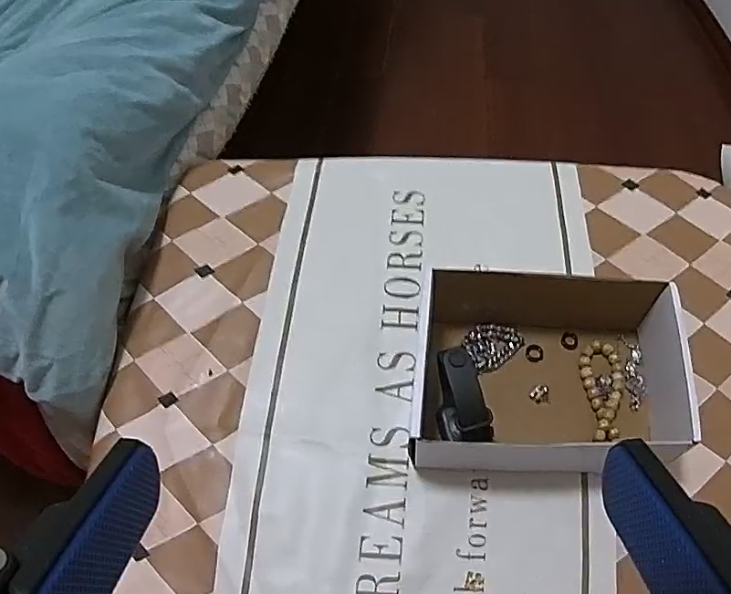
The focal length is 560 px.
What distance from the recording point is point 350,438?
15.11 inches

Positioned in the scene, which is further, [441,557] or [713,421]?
[713,421]

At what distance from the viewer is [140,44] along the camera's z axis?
1.552 ft

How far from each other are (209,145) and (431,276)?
1.148ft

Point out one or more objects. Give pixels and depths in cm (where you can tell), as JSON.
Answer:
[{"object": "wooden bead bracelet", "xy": [599, 383]}, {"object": "white printed runner", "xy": [355, 484], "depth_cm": 36.6}, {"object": "table", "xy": [693, 228], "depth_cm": 45.6}, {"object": "black watch", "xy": [462, 397], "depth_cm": 34.0}, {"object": "silver chain", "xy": [494, 344]}, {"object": "cardboard box", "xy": [551, 452], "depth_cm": 30.8}]

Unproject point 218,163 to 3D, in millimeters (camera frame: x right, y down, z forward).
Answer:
(-148, -133, 540)

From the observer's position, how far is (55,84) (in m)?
0.400

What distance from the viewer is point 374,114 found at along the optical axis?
48.28 inches

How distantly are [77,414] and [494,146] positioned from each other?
1.002 m

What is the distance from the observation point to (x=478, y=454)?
0.325 meters

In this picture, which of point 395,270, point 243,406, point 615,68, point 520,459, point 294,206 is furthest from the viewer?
point 615,68

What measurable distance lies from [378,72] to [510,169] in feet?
3.018

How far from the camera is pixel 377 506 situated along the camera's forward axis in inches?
14.05

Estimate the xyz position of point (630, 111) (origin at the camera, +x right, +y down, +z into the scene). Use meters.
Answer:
(0.641, -0.447, 1.198)

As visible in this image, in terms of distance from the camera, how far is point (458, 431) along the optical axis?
13.58 inches

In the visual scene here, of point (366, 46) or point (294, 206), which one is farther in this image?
point (366, 46)

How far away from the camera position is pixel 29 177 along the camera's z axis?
0.365 m

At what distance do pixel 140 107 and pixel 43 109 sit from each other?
0.092 meters
